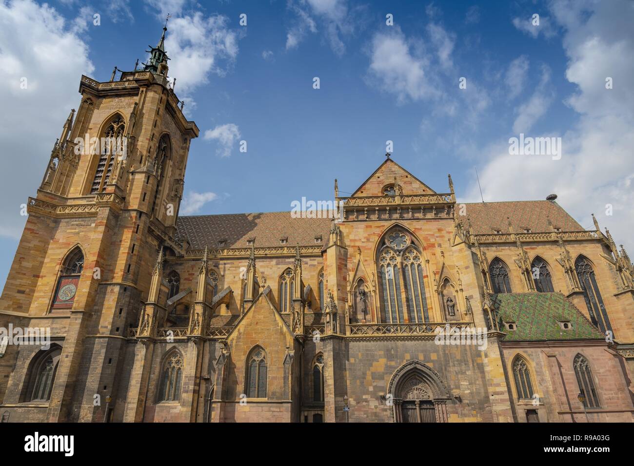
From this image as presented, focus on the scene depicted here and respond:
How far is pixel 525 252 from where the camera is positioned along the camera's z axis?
97.2 feet

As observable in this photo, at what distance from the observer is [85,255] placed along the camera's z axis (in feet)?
78.2

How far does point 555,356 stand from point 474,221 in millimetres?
16045

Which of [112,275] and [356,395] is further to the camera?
[112,275]

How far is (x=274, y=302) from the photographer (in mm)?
27469

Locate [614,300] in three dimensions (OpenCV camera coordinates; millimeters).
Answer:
(22555, 5125, 27266)

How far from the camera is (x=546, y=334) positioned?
824 inches

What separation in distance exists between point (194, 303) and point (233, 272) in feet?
22.2

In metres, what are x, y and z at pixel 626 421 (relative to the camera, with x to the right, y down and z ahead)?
(15.86, 9.67, 18.39)

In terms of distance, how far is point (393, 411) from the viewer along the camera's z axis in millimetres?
18750

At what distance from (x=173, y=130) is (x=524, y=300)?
32622 mm

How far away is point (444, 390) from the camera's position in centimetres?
1902

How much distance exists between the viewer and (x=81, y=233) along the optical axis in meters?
24.7

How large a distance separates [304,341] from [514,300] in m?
14.3

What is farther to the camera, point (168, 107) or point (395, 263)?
point (168, 107)

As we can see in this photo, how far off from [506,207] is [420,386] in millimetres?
23930

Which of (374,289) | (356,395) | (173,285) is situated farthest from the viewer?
(173,285)

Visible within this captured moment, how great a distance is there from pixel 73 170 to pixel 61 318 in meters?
12.1

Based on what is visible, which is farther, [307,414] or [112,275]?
[112,275]

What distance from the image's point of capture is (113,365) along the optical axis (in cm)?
2122

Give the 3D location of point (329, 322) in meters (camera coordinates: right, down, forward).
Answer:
(0.71, 5.11, 20.42)

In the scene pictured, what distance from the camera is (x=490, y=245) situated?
1200 inches

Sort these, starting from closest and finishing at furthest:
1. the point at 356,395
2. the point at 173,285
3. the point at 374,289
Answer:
the point at 356,395, the point at 374,289, the point at 173,285
